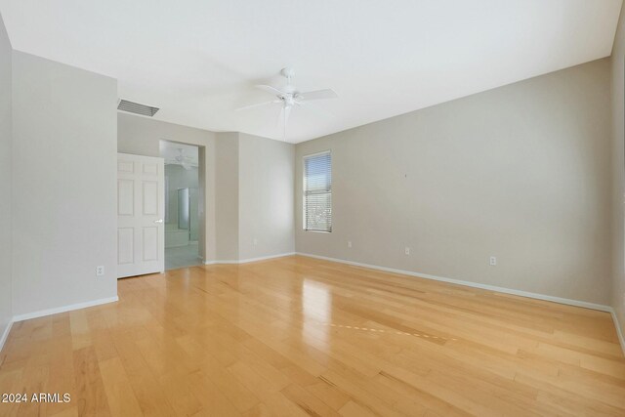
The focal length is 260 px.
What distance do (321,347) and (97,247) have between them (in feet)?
9.37

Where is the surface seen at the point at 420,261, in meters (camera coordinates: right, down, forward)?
(1.79, 0.87, 4.27)

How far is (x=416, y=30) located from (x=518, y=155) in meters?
2.17

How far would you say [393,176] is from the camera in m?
4.67

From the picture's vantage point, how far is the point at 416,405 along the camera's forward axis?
4.78 feet

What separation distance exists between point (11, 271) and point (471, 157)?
5.53 metres

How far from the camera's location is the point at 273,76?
3150mm

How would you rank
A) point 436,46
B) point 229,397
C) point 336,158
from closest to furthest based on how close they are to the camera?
point 229,397 → point 436,46 → point 336,158

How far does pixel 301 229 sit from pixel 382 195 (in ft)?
7.75

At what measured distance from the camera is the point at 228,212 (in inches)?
218

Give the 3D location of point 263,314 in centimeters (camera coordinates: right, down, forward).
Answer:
(-53, 114, 275)

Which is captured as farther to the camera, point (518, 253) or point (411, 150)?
point (411, 150)

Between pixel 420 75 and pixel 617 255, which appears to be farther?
pixel 420 75

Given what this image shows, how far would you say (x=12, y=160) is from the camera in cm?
254

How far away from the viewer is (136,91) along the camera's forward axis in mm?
3551

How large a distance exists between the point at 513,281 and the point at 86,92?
576 centimetres

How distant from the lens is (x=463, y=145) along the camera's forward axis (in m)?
3.82

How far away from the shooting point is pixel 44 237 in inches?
107

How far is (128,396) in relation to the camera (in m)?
1.53

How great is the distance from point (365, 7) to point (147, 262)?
4789mm

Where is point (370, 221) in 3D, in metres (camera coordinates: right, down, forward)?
(1.13, 0.25, 5.00)

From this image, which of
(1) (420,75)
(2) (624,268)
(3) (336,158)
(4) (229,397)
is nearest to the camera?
(4) (229,397)
